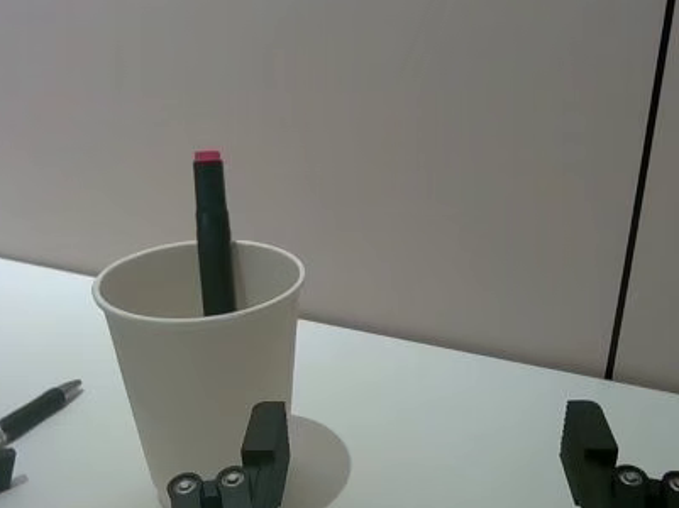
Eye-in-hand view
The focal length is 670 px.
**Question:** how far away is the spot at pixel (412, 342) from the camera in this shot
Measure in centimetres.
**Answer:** 46.7

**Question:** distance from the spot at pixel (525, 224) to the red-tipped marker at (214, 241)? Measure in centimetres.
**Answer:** 19.9

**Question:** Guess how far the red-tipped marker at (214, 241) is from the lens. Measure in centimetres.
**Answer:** 31.6

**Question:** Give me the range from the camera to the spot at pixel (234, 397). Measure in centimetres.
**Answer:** 27.4

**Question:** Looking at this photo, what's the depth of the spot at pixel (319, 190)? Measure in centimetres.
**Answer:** 46.4

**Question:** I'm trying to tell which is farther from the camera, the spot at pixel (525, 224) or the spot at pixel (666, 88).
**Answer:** spot at pixel (525, 224)

